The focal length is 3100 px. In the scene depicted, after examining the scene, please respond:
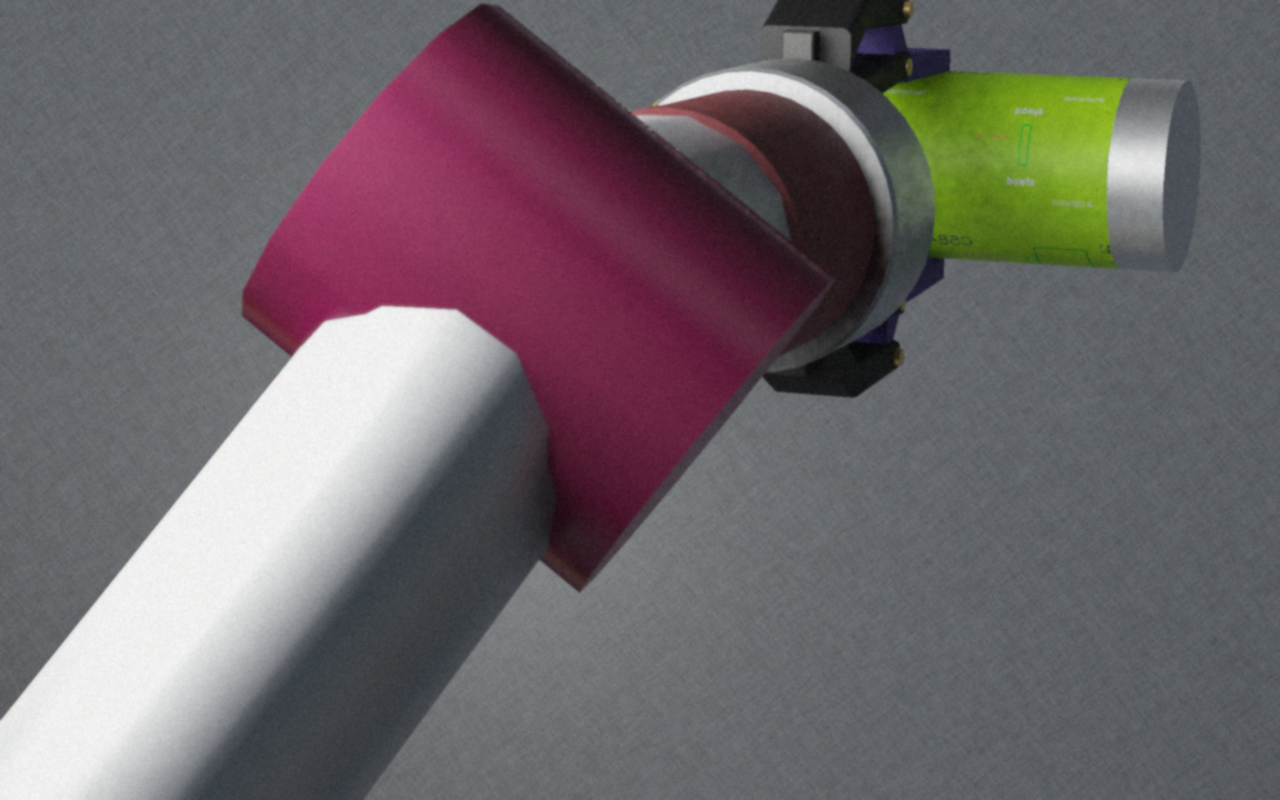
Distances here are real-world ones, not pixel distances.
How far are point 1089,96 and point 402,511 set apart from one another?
33.4 cm

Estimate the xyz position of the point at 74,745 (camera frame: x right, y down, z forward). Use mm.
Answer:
(-100, 61, 547)

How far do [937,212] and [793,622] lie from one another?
0.973m

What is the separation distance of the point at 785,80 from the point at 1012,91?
0.435 feet

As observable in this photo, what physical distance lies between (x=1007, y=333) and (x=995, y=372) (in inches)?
0.95

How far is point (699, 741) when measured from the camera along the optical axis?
5.914 feet

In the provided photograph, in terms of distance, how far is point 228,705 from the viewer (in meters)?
0.551

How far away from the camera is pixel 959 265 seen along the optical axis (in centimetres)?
182.5

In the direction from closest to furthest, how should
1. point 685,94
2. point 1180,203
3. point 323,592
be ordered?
1. point 323,592
2. point 685,94
3. point 1180,203

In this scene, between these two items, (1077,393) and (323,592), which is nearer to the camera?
(323,592)

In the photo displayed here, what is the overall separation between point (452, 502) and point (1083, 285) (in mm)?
1285

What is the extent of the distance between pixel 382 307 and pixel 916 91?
30.3 centimetres

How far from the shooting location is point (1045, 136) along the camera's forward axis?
0.839 metres

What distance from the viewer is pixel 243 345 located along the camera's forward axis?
5.978ft

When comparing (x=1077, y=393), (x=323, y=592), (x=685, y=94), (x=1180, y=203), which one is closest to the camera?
(x=323, y=592)

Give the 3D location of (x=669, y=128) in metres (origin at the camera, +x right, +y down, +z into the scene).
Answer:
(0.006, -0.058, 0.664)

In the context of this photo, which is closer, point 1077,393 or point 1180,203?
point 1180,203

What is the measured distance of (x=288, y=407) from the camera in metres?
0.584

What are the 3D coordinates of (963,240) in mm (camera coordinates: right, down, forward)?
(89, -44, 857)

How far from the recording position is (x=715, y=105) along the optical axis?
0.699 metres

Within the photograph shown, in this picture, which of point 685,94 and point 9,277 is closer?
point 685,94

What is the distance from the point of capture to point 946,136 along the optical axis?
2.782ft

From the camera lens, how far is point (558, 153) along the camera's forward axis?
593 millimetres
